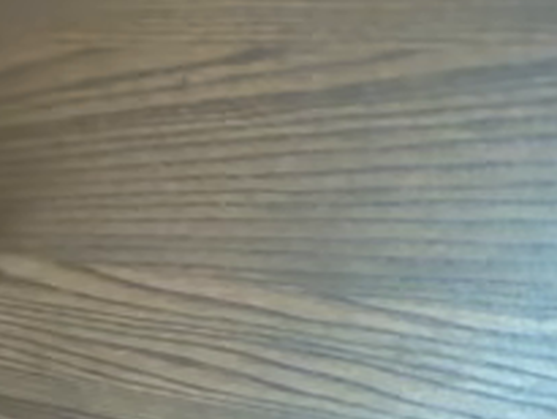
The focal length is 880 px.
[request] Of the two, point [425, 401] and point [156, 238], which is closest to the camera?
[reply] Point [425, 401]
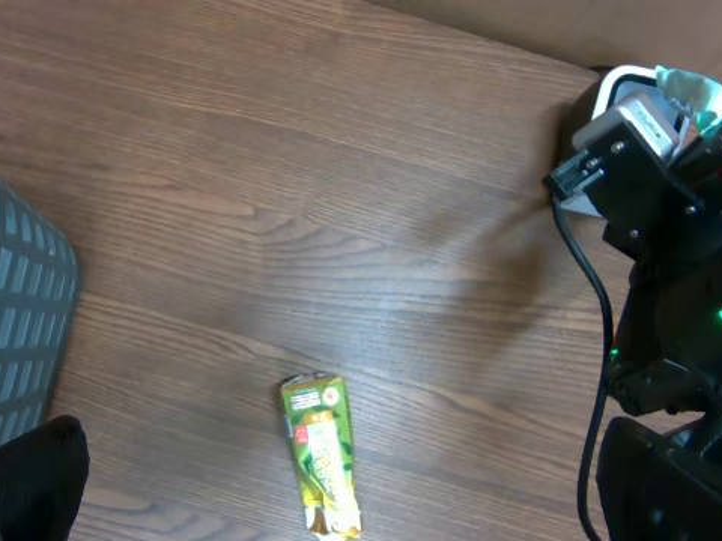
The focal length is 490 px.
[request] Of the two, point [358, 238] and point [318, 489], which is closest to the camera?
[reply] Point [318, 489]
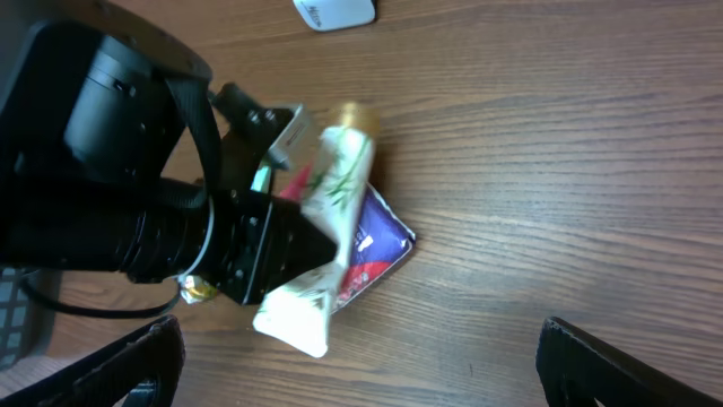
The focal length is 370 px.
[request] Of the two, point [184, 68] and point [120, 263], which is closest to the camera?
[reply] Point [184, 68]
